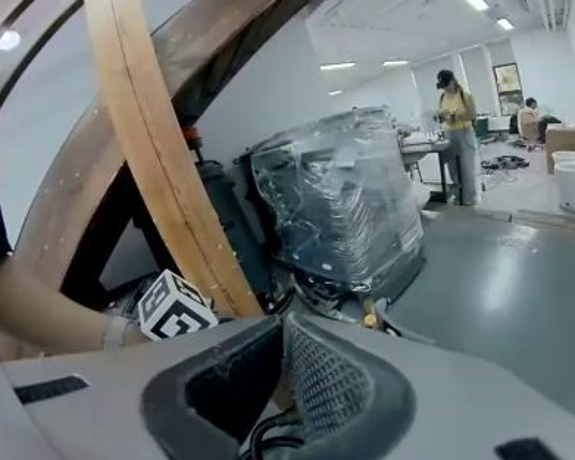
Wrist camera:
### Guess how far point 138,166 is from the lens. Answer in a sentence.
Point 138,166 sits 47.6 cm from the camera.

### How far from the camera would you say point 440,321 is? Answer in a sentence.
Looking through the camera, point 440,321 is about 102.2 cm away.

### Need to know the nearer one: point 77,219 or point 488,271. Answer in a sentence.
Checking point 77,219 against point 488,271, the one with less depth is point 77,219.

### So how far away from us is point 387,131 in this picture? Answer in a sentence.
The scene depth at point 387,131 is 100.2 cm.

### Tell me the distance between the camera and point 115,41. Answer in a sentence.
Judging by eye, point 115,41 is 35.6 cm from the camera.

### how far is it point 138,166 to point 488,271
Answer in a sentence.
The 3D distance between point 138,166 and point 488,271 comes to 181.1 cm.

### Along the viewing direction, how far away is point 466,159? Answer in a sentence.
Point 466,159 lies at roughly 206.9 cm from the camera.

